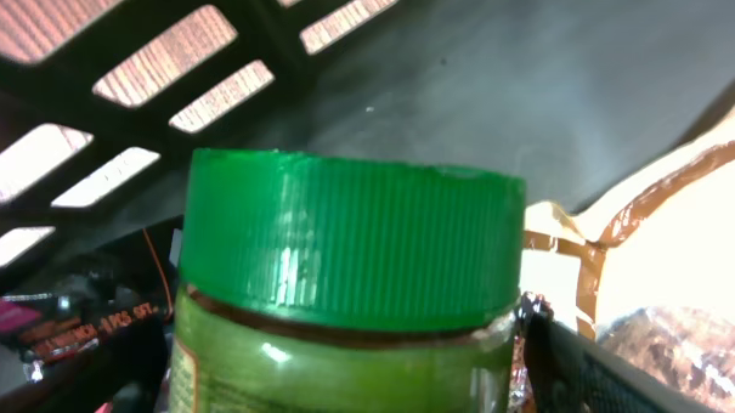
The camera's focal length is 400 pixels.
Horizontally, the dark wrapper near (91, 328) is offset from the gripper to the left.
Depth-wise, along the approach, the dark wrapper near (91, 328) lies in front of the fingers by 1.8 cm.
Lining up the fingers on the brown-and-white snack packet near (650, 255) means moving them 7.3 cm right and 1.8 cm up.
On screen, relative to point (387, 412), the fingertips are higher.
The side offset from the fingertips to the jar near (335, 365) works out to 0.1 cm left.
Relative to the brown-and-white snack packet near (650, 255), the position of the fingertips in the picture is lower.
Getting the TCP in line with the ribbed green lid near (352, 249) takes 0.2 cm right and 3.8 cm up.
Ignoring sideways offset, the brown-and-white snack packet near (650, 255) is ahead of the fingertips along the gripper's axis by 0.7 cm.
